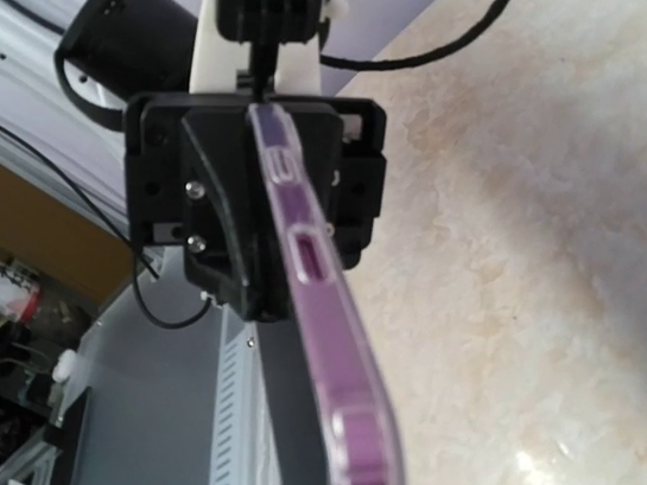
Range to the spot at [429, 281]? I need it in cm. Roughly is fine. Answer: 39 cm
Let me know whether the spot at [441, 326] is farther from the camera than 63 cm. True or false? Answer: False
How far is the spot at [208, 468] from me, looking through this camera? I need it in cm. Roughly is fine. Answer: 46 cm
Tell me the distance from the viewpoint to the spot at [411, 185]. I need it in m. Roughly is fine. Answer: 0.47 m
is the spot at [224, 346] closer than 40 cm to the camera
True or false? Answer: False
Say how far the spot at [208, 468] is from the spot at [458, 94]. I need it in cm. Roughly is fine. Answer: 37 cm
